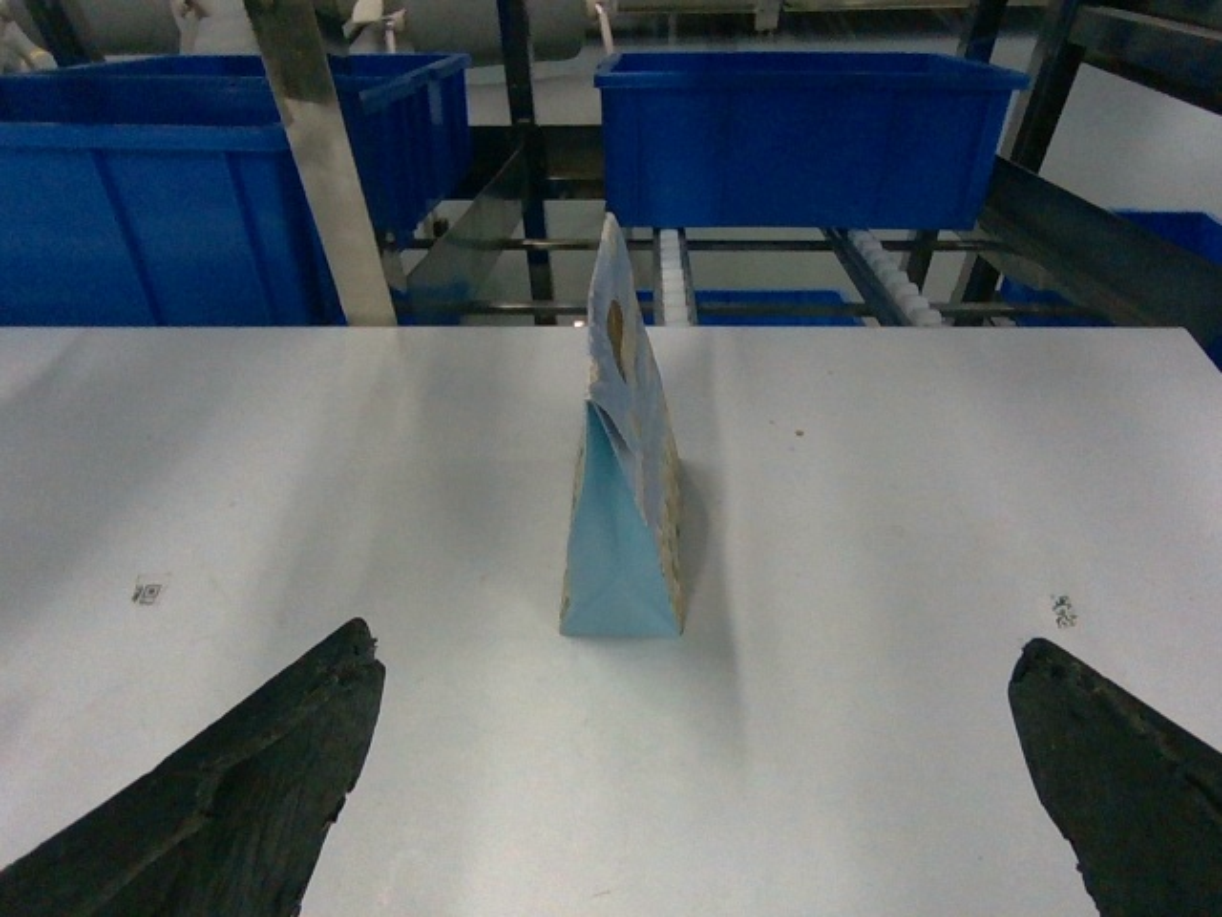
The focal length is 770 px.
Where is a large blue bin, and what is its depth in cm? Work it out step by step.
Location: (718, 138)
Edge pixels: (603, 138), (995, 141)
Apparent size = sqrt((995 - 603)^2 + (141 - 138)^2) = 392 px
Actual size ≈ 43.1 cm
Depth = focal length * actual size / apparent size = 770 * 43.1 / 392 = 84.7 cm
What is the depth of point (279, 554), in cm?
40.5
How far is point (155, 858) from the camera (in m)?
0.062
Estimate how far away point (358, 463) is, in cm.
45.5
